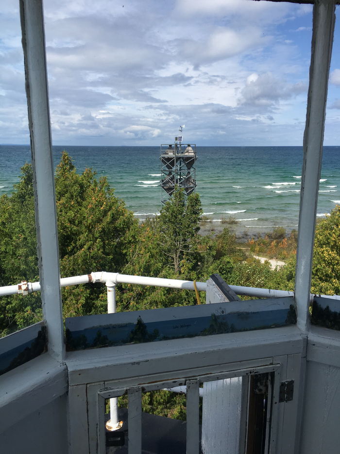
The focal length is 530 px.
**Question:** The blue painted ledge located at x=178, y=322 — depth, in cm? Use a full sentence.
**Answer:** From where the picture was taken, the blue painted ledge located at x=178, y=322 is about 212.9 centimeters away.

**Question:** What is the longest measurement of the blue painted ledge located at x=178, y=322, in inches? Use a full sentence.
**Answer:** Based on the photo, the length of the blue painted ledge located at x=178, y=322 is estimated at 36.1 inches.

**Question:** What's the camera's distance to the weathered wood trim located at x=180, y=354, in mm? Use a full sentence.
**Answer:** The distance from the camera to the weathered wood trim located at x=180, y=354 is 2054 millimeters.

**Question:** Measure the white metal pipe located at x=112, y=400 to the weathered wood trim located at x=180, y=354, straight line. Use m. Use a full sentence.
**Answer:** A straight line from the white metal pipe located at x=112, y=400 to the weathered wood trim located at x=180, y=354 would be 1.581 meters long.

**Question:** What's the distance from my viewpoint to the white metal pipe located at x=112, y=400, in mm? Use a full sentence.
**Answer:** The z-distance from the camera to the white metal pipe located at x=112, y=400 is 3443 millimeters.

